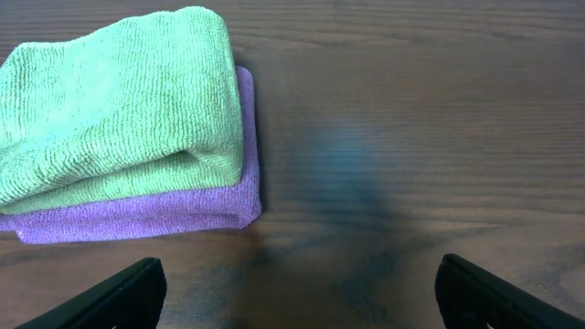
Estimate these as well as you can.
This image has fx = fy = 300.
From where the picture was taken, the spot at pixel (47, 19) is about 31.1 cm away.
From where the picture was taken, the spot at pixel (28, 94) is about 16.5 cm away.
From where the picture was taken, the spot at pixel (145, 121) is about 13.2 cm away.
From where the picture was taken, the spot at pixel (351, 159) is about 21.4 cm away.
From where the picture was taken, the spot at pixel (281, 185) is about 20.4 cm away.
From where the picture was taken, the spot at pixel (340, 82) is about 25.4 cm away.
